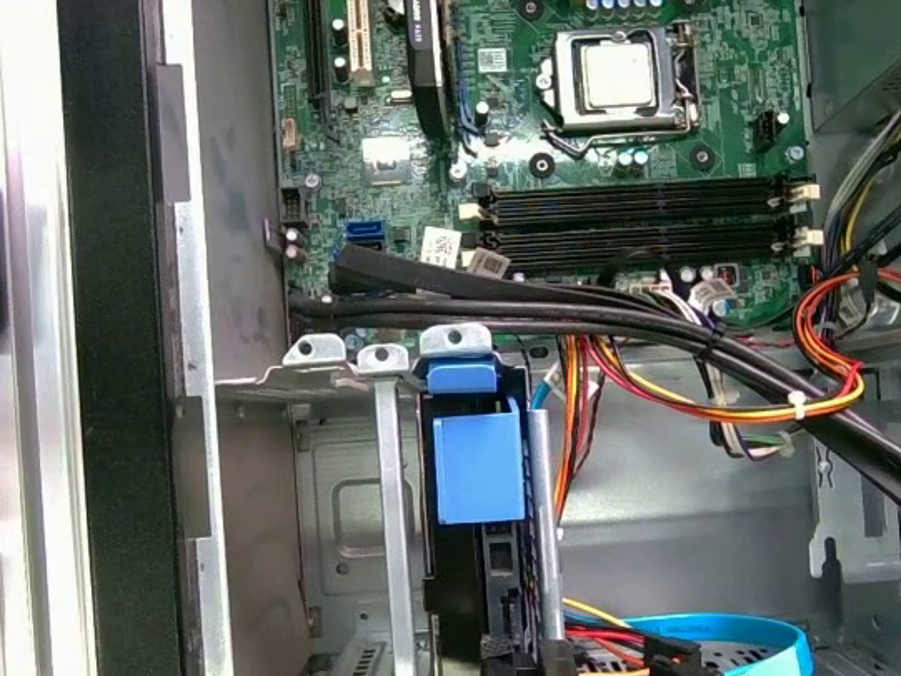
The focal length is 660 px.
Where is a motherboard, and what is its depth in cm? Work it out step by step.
Pixel: (513, 140)
Edges: (278, 163), (805, 163)
Size in the image = 805 − 278 = 527 px
Physical size ≈ 24.6 cm
Distance from the camera = focal length × physical size / size in the image = 660 × 24.6 / 527 = 30.8 cm
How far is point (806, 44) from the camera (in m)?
0.312
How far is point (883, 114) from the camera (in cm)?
30.0
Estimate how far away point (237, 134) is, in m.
0.254
